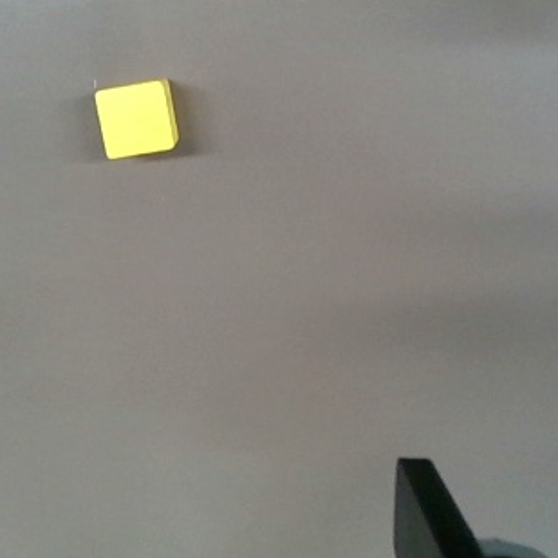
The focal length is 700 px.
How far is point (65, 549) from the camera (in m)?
0.633
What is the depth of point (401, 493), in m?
0.145
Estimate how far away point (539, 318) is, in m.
0.579
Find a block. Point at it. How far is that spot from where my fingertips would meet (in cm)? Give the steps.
Where the fingertips would meet: pixel (196, 475), depth ~ 16.4 cm
Block: pixel (138, 120), depth ~ 49.0 cm
Forward = object depth - fingertip depth = 49.0 - 16.4 = 32.6 cm
Right of the fingertips ~ -6.2 cm
Down from the fingertips ~ -13.1 cm
Total distance = sqrt(forward**2 + right**2 + down**2) = sqrt(32.6**2 + (-6.2)**2 + (-13.1)**2) = 35.7 cm
